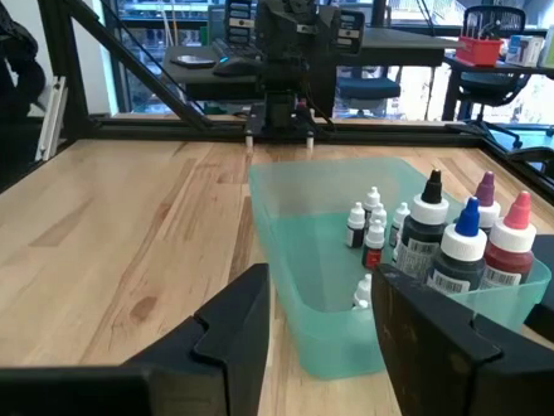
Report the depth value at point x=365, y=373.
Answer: roughly 28.3 cm
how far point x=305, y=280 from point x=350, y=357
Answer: roughly 11.8 cm
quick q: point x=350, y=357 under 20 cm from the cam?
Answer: no
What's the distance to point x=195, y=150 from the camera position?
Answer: roughly 69.1 cm
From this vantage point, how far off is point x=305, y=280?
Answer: roughly 38.1 cm
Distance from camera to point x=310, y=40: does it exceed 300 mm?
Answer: yes
